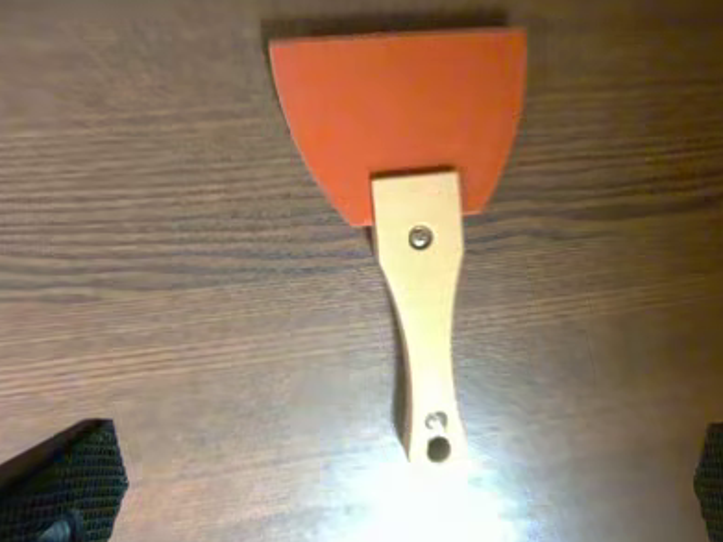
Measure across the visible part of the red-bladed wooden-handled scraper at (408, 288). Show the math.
Real size ~ 17.1 cm
Edge pixels: (397, 35), (416, 461)
Apparent size = sqrt((416 - 397)**2 + (461 - 35)**2) = 426 px
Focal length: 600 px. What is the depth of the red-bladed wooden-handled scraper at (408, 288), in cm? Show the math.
Distance from the camera = focal length * real size / apparent size = 600 * 17.1 / 426 = 24.1 cm
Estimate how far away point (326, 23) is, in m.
0.236
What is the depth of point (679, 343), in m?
0.283
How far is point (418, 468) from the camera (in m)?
0.247
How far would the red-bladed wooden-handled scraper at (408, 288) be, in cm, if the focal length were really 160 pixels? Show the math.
Distance from the camera = focal length * real size / apparent size = 160 * 17.1 / 426 = 6.4 cm
